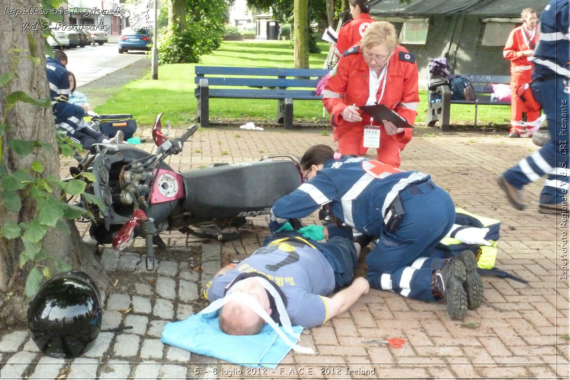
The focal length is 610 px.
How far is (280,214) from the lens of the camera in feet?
13.6

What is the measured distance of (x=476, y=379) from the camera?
3.18 meters

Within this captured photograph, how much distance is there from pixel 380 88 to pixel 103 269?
279cm

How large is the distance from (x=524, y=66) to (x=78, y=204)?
367 inches

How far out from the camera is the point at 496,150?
9.91 metres

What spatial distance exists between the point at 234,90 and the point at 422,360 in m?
9.10

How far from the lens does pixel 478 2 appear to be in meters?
17.5

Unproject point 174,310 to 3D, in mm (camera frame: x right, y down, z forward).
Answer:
(-715, 778, 3920)

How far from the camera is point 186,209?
4.45 metres

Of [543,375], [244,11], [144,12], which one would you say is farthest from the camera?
[244,11]

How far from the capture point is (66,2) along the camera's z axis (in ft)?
12.2

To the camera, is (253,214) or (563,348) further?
(253,214)

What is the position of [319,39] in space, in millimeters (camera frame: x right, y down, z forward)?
(2960, -13079, 52750)

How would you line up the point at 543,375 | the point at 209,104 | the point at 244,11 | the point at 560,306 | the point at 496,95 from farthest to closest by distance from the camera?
1. the point at 244,11
2. the point at 209,104
3. the point at 496,95
4. the point at 560,306
5. the point at 543,375

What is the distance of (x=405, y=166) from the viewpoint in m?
8.39

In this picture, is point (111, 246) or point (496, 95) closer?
point (111, 246)

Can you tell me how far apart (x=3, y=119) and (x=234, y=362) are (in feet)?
5.85

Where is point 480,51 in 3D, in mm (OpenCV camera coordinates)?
(5800, -4111, 18031)

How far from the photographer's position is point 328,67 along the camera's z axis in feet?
46.0

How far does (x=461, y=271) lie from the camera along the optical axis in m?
3.79

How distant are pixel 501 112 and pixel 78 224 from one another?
11.4m

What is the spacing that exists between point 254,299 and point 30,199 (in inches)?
56.8

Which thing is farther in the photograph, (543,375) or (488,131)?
(488,131)
